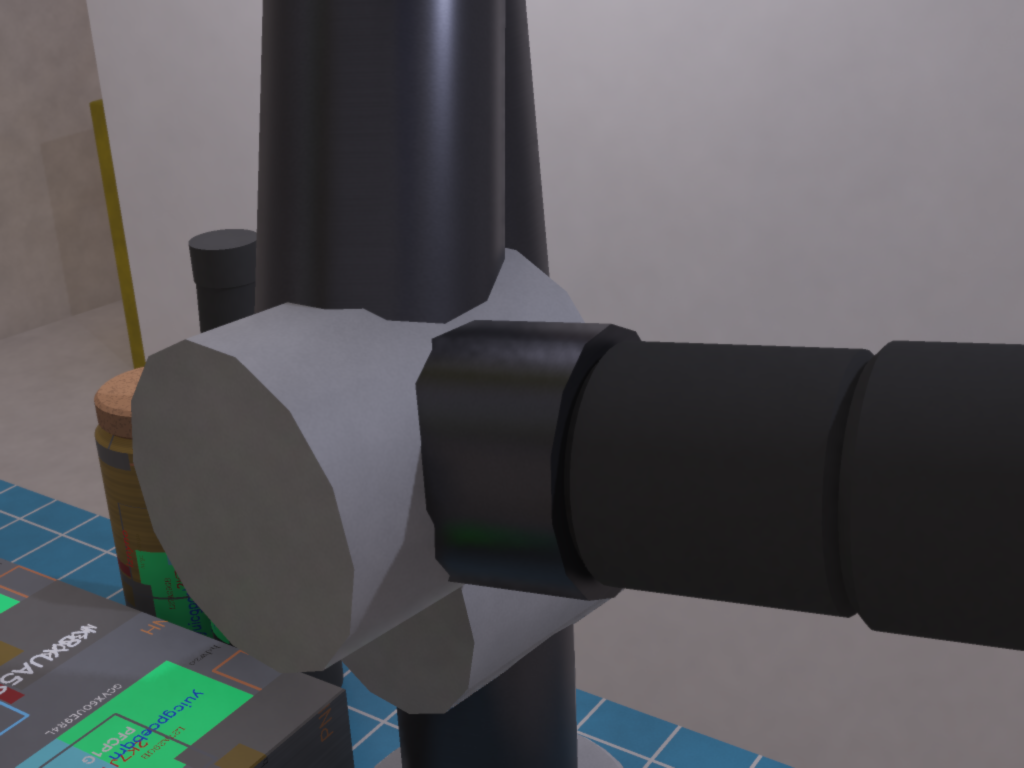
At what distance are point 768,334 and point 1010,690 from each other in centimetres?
24.5

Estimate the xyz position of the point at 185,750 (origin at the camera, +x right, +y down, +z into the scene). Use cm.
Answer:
(-13.1, 14.7, 53.5)

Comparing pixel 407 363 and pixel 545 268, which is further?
pixel 545 268

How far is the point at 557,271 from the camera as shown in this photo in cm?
83.7

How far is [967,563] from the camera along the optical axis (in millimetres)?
261

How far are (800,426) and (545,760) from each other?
0.817 ft

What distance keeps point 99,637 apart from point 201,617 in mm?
63

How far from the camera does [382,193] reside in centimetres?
33.8

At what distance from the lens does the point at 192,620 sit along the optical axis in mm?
664

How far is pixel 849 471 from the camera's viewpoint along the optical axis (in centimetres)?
27.1

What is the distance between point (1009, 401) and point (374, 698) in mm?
449

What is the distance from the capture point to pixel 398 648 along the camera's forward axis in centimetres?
45.1

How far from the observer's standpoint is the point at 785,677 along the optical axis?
2.790ft

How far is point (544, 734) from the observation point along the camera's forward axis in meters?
0.483

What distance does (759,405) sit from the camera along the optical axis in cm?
28.7

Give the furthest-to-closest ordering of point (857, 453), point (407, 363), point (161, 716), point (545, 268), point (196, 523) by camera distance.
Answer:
point (161, 716)
point (545, 268)
point (196, 523)
point (407, 363)
point (857, 453)

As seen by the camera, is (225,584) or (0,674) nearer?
(225,584)

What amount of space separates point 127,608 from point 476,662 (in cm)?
26.8

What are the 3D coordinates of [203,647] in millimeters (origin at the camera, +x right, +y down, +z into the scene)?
(-138, 118, 600)

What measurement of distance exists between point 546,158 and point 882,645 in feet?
1.167

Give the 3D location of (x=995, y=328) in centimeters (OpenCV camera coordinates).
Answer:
(25.0, -2.9, 69.2)

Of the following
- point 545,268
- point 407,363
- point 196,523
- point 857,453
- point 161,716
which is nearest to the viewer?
point 857,453
